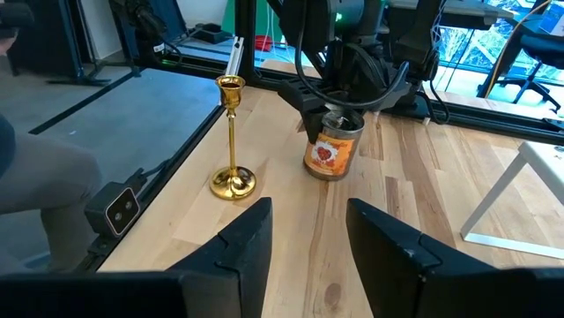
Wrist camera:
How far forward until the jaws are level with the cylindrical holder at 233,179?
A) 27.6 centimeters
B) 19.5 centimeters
A)
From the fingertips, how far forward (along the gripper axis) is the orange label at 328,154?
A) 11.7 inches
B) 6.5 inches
A)
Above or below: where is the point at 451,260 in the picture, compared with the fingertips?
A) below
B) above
A)
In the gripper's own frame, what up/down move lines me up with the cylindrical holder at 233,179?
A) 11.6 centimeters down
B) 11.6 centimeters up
A)
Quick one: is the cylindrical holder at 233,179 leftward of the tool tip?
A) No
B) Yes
B)
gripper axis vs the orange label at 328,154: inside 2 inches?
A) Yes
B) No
B)
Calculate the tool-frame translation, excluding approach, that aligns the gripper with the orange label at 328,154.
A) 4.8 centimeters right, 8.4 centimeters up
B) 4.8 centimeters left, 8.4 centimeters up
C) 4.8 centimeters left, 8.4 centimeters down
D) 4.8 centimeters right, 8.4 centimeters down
D)
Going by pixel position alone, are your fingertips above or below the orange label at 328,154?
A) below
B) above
A)
